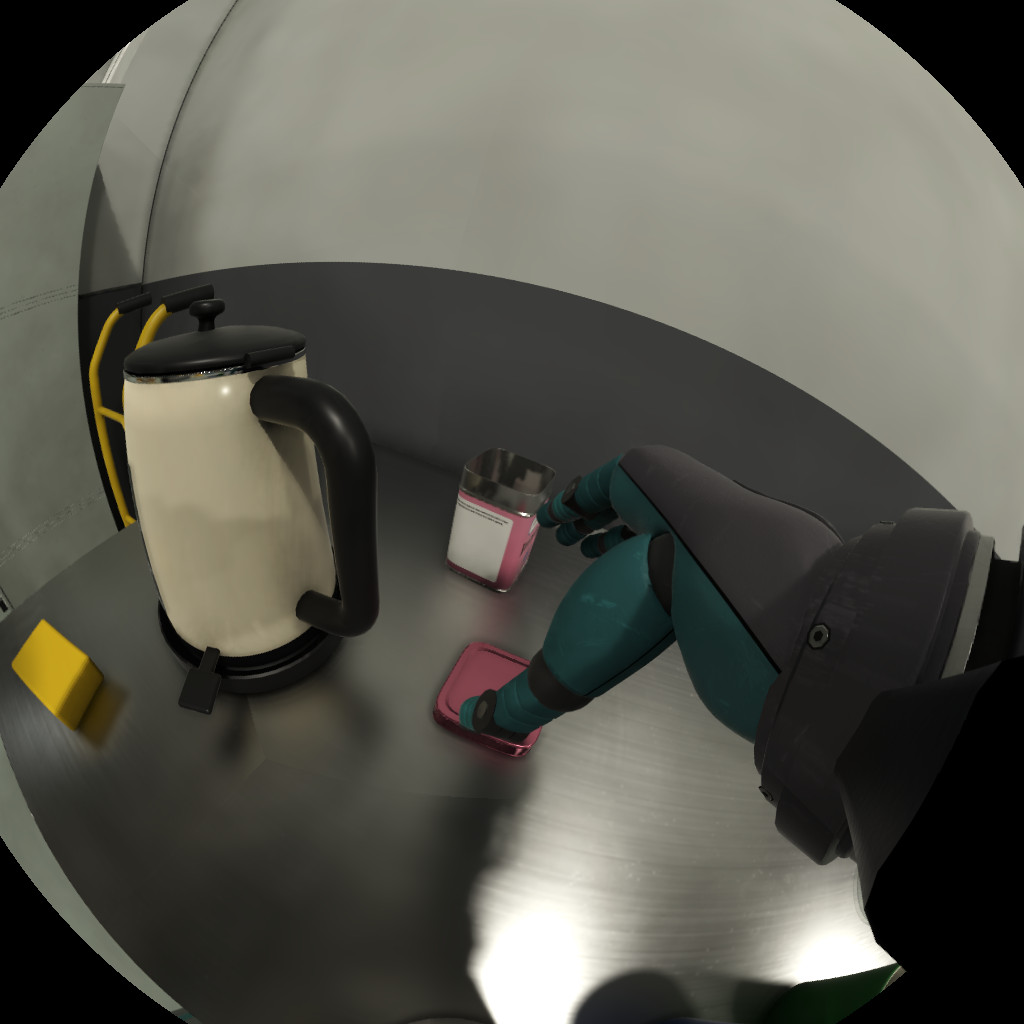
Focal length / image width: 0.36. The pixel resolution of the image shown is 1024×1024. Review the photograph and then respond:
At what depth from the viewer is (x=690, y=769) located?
22.0cm

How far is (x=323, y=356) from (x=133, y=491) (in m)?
0.49

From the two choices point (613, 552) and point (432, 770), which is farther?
point (432, 770)

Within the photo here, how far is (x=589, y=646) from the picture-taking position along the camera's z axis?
0.272ft

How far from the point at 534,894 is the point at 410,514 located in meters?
0.40

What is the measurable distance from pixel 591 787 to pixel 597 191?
1.950 ft

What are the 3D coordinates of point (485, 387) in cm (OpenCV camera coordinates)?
(-3.6, -16.9, 47.7)

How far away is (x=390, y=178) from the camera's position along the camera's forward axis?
36.1 centimetres

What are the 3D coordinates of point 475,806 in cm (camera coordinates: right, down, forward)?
(-2.3, 18.7, 17.8)

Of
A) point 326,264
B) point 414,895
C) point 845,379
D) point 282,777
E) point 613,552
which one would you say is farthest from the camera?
point 326,264

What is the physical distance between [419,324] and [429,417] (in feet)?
0.46

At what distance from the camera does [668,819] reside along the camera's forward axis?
0.596 feet

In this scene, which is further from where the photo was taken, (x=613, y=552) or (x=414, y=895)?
(x=414, y=895)

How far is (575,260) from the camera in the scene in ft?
1.20

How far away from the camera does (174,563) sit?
0.14 metres

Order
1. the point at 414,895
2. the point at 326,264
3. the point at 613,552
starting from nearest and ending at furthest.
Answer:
the point at 613,552 < the point at 414,895 < the point at 326,264

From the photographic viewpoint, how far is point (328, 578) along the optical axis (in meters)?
0.25

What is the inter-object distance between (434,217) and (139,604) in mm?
571

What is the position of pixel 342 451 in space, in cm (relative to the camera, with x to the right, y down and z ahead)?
(-6.9, -2.5, 13.6)

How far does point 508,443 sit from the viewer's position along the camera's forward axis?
503mm

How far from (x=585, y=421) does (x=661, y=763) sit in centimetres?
39.2

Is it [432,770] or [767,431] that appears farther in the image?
[767,431]

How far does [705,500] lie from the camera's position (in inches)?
2.91
